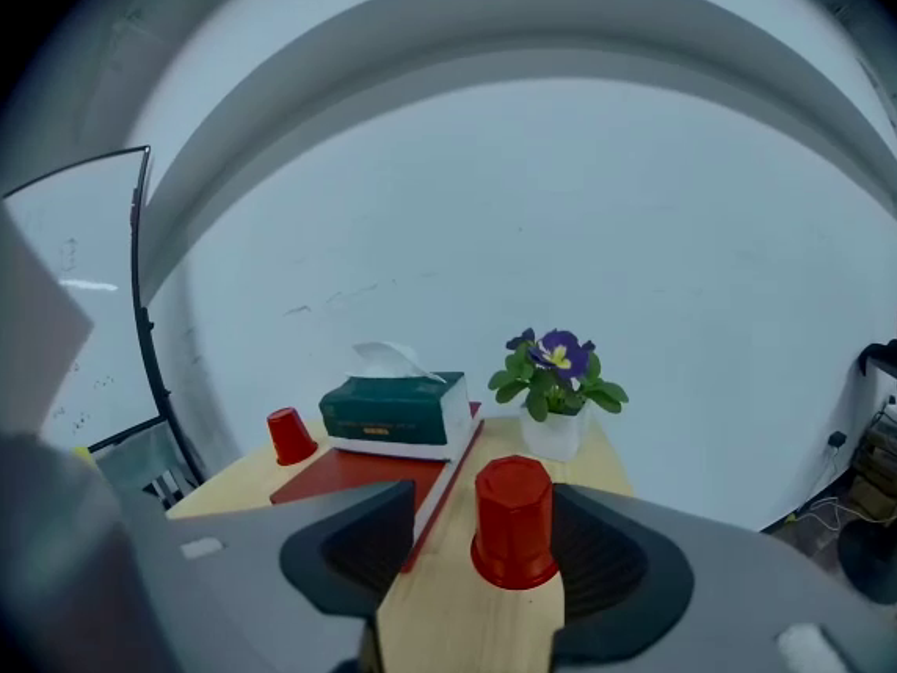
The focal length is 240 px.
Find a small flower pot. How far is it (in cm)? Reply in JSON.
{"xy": [559, 436], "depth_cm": 23.8}
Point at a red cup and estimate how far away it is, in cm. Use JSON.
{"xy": [510, 551], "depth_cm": 12.6}
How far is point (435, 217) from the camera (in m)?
0.339
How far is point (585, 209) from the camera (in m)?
0.309
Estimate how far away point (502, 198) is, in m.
0.320
